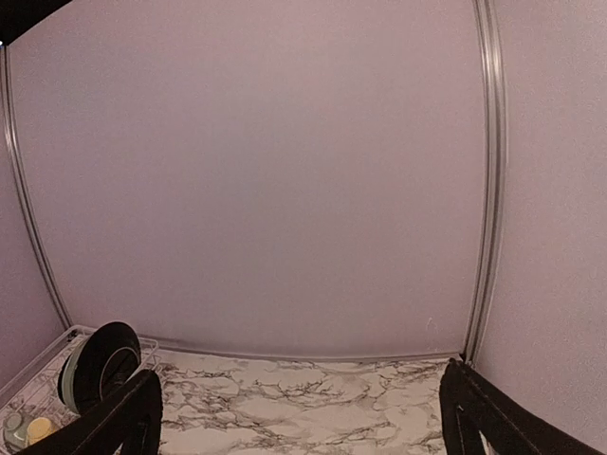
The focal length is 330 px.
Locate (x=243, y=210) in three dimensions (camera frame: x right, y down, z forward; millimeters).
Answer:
(-104, -28, 648)

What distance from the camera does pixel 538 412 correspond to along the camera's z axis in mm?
345

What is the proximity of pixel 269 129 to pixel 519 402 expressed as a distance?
2.160 ft

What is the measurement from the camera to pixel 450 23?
460 mm

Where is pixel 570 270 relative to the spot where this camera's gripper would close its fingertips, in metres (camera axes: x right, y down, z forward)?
(0.345, 0.006, 0.214)

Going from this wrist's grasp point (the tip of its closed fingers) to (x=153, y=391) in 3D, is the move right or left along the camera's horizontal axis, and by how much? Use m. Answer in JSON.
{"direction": "left", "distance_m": 0.047}

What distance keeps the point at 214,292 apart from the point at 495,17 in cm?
80.5

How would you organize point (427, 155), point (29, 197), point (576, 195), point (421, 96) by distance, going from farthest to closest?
point (29, 197)
point (427, 155)
point (421, 96)
point (576, 195)

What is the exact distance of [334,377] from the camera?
65.3 cm

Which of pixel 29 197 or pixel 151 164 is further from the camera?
pixel 29 197

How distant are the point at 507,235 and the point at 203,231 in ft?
1.992

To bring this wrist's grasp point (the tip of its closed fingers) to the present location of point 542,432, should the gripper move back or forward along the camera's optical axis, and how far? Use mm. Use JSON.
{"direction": "back", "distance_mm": 45}

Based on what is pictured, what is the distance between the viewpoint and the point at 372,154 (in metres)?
0.569

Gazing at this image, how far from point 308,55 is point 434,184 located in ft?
1.074

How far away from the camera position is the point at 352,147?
1.873ft

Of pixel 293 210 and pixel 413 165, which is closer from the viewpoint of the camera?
pixel 413 165

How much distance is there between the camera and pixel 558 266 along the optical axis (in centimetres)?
33.7

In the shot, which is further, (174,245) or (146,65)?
(174,245)

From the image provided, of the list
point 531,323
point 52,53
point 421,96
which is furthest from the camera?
point 52,53

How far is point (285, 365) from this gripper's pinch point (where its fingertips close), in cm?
67.4

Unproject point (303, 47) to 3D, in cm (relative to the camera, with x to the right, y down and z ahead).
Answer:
(1.6, -31.5, 52.5)

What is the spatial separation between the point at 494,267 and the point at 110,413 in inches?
26.18

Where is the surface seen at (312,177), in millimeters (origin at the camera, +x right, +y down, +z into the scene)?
(32, -88, 602)

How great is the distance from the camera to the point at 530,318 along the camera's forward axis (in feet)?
1.337

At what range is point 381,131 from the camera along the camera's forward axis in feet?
1.812

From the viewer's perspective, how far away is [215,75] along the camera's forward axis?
1.859 ft

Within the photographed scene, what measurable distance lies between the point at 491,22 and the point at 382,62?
0.723ft
